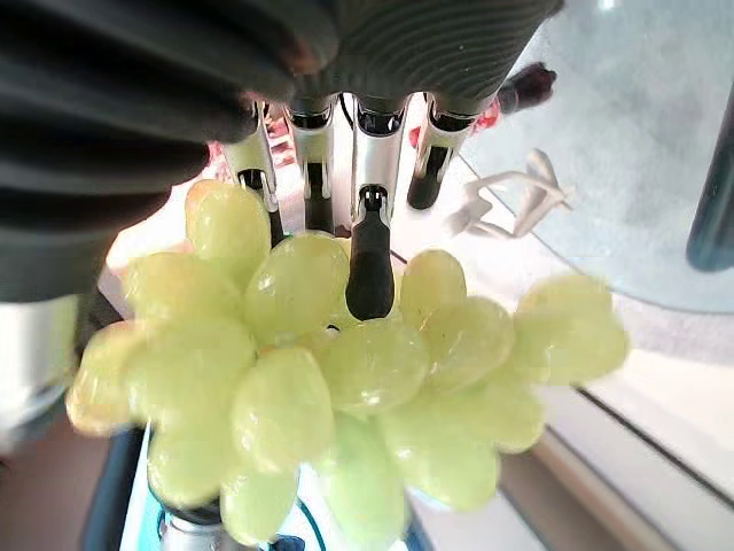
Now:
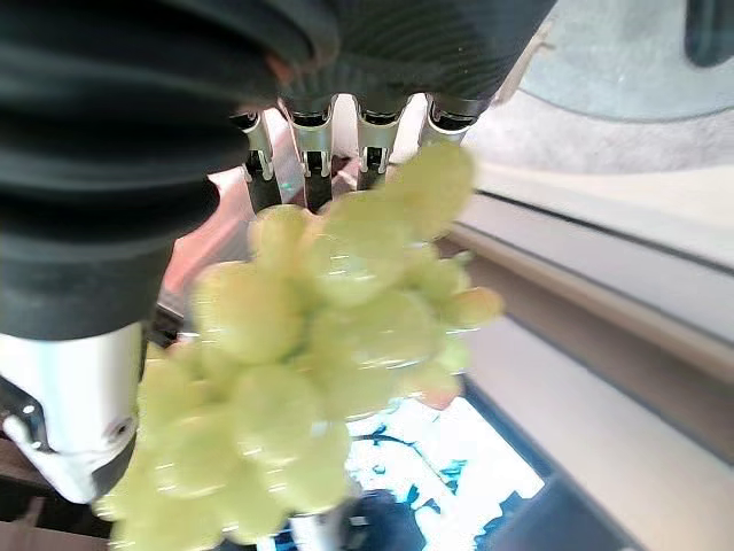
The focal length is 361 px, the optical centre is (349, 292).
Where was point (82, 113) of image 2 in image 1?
on the gripper
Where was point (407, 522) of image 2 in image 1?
out of view
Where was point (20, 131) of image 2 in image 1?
on the gripper
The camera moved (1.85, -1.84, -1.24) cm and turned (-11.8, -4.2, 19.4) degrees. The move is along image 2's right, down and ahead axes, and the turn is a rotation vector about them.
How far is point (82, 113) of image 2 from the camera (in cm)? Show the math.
Match in image 1: it moves with the camera, so can't triangulate
Estimated depth ≈ 4.5 cm
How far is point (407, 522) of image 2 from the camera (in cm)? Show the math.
Match in image 1: out of view, so can't triangulate
Estimated depth ≈ 21.0 cm
